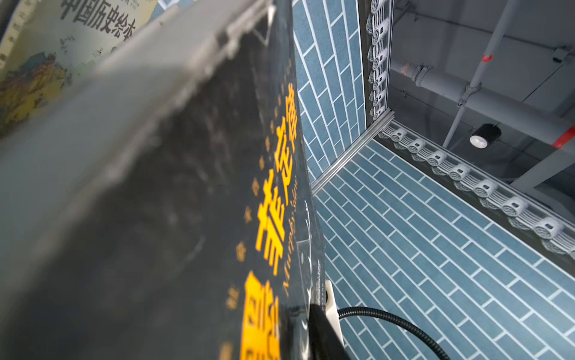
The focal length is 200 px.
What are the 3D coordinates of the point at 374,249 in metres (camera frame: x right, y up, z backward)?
(0.348, -0.186, -0.740)

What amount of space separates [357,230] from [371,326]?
11.94 inches

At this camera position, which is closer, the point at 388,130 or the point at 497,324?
the point at 497,324

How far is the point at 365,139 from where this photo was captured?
0.86 m

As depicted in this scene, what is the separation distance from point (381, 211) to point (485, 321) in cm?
39.0

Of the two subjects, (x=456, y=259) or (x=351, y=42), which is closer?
(x=351, y=42)

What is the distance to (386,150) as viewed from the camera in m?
0.83

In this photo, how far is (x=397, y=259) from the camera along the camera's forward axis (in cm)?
69.8

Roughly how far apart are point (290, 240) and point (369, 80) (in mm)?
751

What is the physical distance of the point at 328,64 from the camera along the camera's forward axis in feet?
1.74

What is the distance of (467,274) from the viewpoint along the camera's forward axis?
1.991 feet

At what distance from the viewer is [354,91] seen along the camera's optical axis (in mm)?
661

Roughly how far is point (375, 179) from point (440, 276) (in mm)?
370

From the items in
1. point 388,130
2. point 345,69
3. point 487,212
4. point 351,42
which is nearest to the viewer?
point 351,42

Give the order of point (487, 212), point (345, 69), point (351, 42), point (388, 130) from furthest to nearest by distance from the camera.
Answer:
point (388, 130) → point (487, 212) → point (345, 69) → point (351, 42)

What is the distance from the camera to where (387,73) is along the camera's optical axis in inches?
27.44

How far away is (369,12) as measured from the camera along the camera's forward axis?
501 millimetres

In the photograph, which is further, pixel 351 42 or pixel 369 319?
pixel 369 319

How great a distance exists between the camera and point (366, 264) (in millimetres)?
735

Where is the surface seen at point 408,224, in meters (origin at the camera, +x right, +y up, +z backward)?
(0.457, -0.096, -0.717)

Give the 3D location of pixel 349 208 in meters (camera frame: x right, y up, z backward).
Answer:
(0.285, -0.052, -0.826)

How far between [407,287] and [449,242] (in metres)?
0.19

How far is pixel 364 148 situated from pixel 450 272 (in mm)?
508
